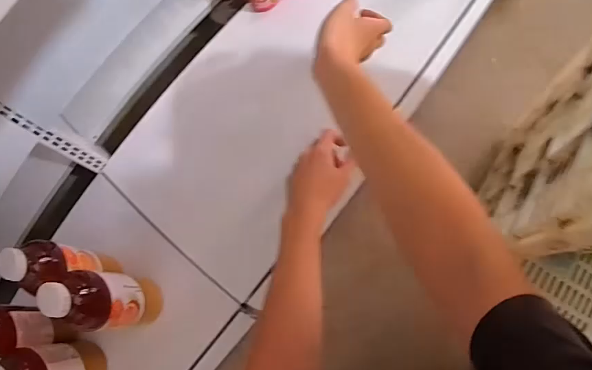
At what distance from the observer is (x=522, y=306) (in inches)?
9.57

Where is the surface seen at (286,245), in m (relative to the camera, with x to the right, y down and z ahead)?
(-0.011, 0.069, 0.482)

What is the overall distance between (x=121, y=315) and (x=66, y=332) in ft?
0.57

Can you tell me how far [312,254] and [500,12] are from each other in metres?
0.73

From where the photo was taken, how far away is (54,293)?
0.40 meters

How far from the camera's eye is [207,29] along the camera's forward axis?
0.85 meters

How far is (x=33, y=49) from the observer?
411mm

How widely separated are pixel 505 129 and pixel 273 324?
59.1 cm

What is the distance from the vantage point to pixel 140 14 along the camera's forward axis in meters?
0.51

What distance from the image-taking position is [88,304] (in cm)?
46.1

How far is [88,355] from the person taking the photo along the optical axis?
591 mm

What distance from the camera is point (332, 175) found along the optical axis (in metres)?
0.55

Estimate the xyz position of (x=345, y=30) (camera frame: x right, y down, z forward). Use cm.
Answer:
(5.2, -16.7, 43.5)

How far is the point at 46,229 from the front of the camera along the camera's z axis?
2.204 ft

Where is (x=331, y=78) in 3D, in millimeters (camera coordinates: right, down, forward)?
(35, -105, 409)
